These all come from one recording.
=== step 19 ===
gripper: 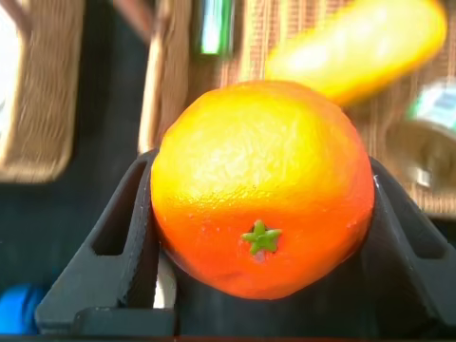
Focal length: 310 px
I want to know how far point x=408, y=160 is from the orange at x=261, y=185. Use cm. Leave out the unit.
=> 17.9
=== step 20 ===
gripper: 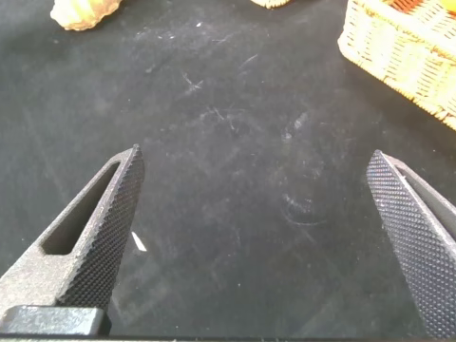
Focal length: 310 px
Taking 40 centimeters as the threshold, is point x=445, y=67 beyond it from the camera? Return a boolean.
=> False
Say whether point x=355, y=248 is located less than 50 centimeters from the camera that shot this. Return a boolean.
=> True
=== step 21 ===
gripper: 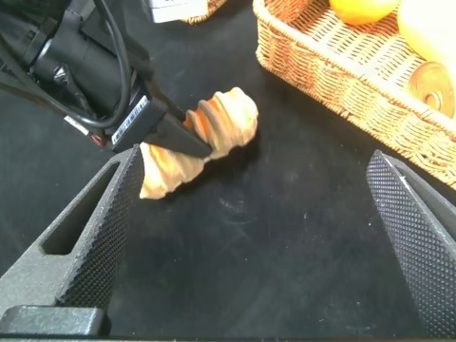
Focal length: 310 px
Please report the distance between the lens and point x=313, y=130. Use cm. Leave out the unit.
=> 30.7
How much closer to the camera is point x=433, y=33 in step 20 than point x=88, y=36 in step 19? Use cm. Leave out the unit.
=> 4.6
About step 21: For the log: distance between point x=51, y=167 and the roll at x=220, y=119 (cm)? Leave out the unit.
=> 19.7
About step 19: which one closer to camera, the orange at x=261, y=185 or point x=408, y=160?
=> orange at x=261, y=185
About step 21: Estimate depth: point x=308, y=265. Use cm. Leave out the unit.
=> 25.8
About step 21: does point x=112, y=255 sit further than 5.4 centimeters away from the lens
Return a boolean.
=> True
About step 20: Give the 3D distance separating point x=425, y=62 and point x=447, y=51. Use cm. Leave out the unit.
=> 2.1
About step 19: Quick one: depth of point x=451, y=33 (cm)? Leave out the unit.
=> 23.4
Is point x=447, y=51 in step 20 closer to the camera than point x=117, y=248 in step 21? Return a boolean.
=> False
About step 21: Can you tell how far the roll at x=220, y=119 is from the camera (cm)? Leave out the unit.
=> 27.4
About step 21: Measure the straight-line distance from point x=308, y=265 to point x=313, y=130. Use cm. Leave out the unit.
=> 13.0
